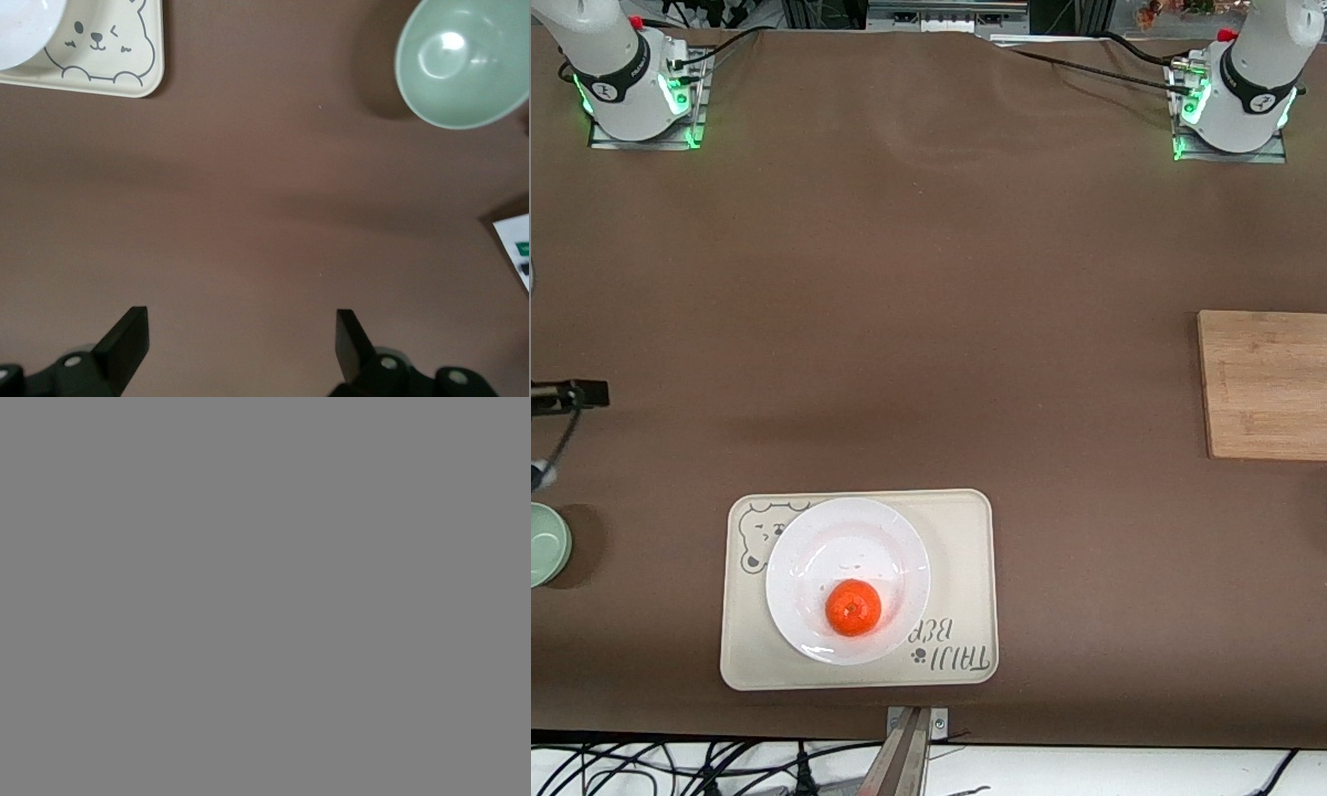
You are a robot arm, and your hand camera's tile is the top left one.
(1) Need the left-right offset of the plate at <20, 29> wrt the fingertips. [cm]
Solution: 22.8 cm left
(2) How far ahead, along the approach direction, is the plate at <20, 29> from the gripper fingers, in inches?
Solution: 6.9 in
